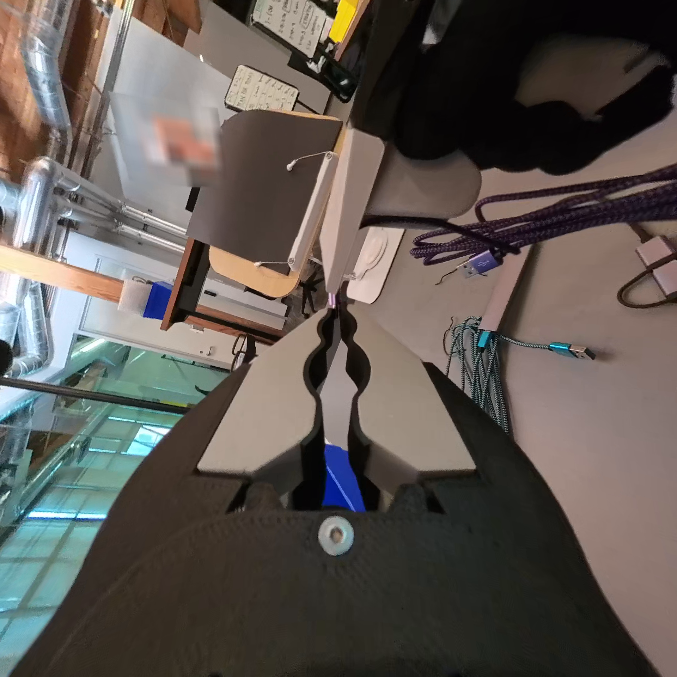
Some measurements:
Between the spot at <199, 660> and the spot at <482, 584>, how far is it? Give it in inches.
1.6

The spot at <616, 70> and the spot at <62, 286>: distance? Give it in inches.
127.0

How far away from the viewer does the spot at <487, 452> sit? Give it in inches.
2.6

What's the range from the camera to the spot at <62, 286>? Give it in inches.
90.6

